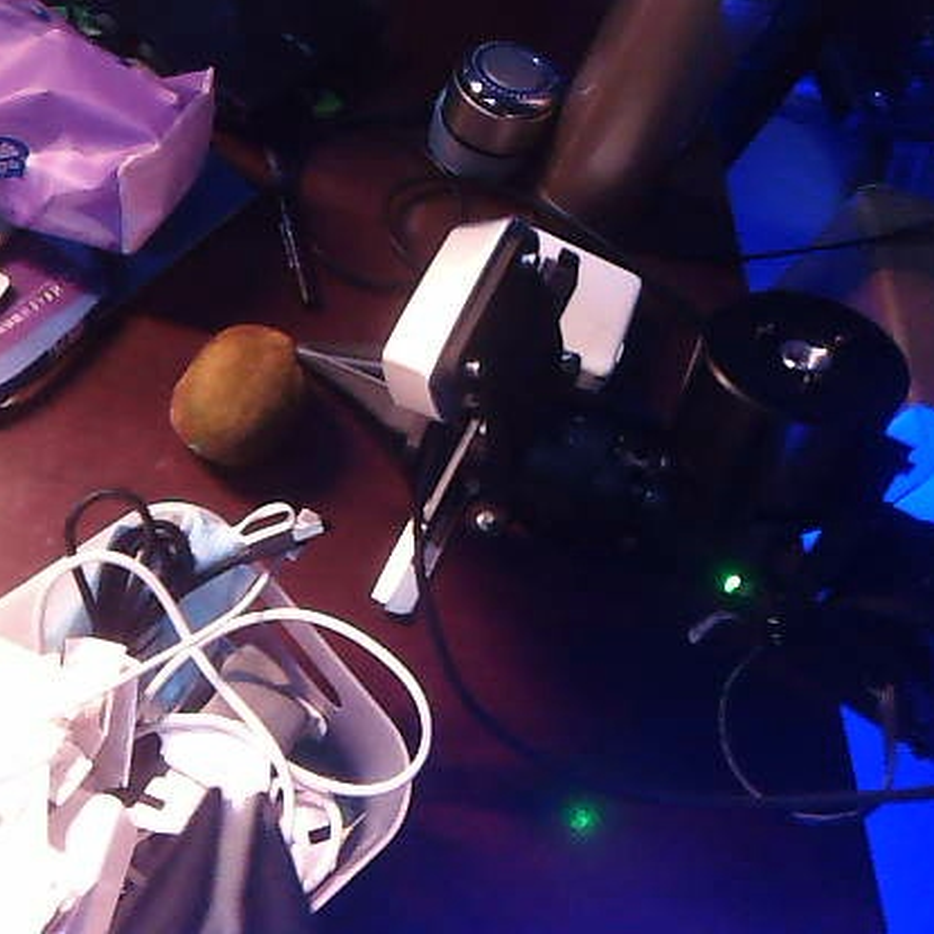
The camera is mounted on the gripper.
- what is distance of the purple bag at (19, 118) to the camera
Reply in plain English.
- Approximately 48.5 centimetres.
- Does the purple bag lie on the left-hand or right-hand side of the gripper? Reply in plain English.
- Left, I think.
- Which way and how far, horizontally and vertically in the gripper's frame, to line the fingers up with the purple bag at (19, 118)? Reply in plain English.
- Move the gripper 14.5 centimetres to the left and 4.0 centimetres down.
